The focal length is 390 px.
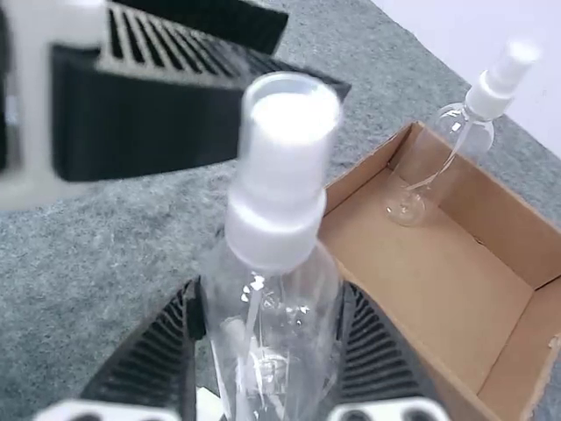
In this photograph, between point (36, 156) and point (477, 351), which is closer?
point (36, 156)

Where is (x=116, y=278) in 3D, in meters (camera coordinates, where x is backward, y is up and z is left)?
(-0.236, -0.040, 0.103)

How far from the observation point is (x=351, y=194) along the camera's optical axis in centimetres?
31.6

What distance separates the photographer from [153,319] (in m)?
0.10

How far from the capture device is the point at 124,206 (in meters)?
0.26

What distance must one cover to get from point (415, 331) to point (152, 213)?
7.57 inches

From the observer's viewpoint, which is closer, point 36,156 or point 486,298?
point 36,156

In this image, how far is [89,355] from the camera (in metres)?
0.21

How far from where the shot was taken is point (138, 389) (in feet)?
0.26

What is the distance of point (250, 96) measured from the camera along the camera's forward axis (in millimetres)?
75

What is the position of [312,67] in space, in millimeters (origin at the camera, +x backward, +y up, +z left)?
(-400, 145, -23)

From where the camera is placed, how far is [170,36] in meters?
0.07

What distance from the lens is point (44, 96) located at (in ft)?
0.20

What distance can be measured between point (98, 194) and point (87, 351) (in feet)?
0.34

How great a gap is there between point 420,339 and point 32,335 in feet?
0.75

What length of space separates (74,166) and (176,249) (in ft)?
0.64

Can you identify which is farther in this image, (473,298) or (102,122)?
(473,298)

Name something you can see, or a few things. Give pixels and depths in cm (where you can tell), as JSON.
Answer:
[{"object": "grey worktop", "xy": [88, 246], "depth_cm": 24.2}, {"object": "bottle", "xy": [272, 308]}]
